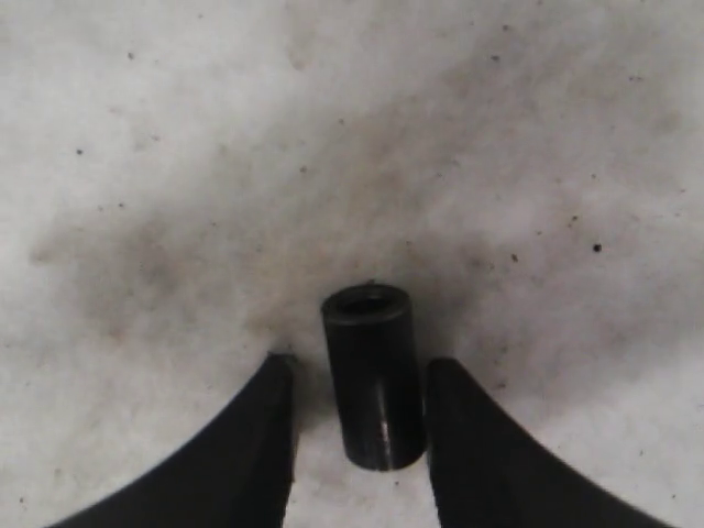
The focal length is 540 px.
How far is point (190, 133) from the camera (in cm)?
10.1
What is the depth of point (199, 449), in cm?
7.9
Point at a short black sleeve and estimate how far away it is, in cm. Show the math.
Position in the image: (374, 381)
Endpoints: (364, 285), (385, 470)
Apparent size = √((385 - 364)² + (470 - 285)²) = 186 px
Real size ≈ 3.7 cm
Depth = focal length · real size / apparent size = 540 · 3.7 / 186 = 10.7 cm
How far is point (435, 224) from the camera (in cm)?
11.0
